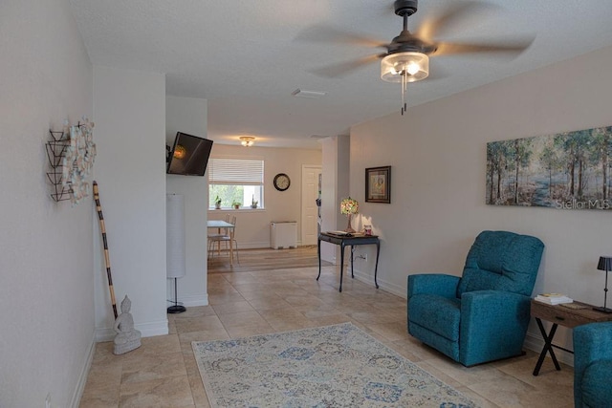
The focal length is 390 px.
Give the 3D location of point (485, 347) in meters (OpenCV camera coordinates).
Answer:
(1.37, 1.09, 2.99)

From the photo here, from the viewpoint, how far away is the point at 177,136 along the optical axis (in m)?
4.14

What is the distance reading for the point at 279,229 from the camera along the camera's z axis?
370 inches

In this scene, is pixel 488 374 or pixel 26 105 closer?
pixel 26 105

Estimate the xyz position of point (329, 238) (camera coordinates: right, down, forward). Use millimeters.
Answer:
(340, 499, 5688)

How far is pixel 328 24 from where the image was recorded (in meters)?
2.53

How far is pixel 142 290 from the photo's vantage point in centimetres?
359

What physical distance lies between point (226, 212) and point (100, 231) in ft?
19.2

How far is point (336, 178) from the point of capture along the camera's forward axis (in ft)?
23.7

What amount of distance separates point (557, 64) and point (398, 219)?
2.56m

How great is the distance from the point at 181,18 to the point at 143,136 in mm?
1395

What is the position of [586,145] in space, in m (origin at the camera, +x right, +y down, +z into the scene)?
(2.13, -0.44, 2.98)

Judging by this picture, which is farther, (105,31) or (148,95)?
(148,95)

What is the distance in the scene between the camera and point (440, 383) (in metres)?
2.76

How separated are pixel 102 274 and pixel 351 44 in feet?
9.31

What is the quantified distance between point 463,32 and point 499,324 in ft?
7.07

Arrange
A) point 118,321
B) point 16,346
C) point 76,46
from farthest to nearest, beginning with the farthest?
point 118,321, point 76,46, point 16,346

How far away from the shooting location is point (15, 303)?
4.39ft

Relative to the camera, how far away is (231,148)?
927cm

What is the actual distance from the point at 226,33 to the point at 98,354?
2.70m

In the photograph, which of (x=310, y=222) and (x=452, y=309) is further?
(x=310, y=222)

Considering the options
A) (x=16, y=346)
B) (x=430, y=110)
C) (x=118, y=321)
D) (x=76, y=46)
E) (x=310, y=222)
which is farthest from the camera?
(x=310, y=222)

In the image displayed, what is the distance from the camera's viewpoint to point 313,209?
1009cm
